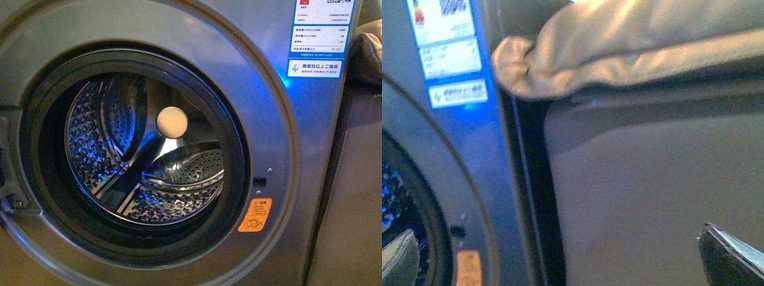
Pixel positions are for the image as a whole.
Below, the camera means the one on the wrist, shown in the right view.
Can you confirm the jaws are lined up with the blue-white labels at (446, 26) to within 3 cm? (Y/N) N
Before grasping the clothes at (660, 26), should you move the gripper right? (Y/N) Y
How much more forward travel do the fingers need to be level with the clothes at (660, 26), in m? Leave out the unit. 0.201
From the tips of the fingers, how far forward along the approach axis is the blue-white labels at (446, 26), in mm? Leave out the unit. 243
